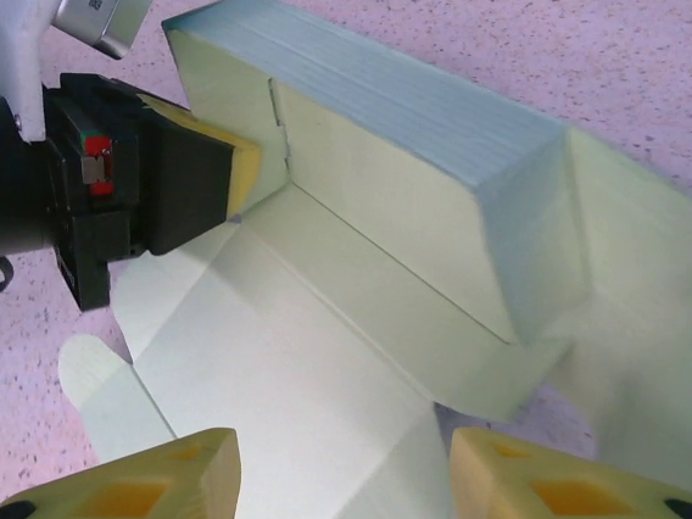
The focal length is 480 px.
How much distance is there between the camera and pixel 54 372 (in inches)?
11.67

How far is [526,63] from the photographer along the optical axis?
1.101ft

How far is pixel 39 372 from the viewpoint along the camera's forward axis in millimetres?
298

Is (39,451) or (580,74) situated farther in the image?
(580,74)

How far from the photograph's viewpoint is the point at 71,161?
0.482 ft

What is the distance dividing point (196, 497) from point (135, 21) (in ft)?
0.502

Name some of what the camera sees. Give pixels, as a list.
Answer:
- paper box (420, 184)

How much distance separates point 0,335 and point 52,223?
0.204 metres

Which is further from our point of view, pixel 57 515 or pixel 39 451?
pixel 39 451

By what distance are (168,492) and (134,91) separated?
181mm

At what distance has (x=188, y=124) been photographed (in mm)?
196

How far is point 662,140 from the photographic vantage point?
29.4cm

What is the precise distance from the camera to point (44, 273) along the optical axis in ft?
1.085

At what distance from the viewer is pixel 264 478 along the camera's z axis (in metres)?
0.236

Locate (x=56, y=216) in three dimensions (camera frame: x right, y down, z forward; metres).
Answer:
(-0.104, -0.016, 0.169)

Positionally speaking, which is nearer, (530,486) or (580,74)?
(530,486)

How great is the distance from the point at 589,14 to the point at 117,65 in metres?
0.377

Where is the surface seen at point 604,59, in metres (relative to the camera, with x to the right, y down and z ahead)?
(0.174, -0.135, 0.326)
